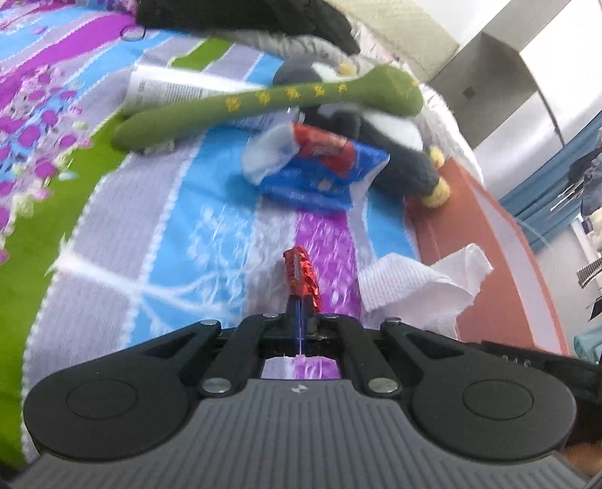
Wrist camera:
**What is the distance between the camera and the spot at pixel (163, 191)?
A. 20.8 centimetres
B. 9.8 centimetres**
A. 20.8 centimetres

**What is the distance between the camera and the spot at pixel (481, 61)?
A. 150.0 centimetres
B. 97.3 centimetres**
A. 150.0 centimetres

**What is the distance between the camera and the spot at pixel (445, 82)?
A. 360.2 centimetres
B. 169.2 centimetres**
B. 169.2 centimetres

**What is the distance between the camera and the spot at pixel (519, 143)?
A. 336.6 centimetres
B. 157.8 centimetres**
B. 157.8 centimetres

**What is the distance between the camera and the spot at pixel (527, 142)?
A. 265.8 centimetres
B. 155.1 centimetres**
B. 155.1 centimetres

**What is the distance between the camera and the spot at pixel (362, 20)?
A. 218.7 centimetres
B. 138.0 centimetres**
B. 138.0 centimetres

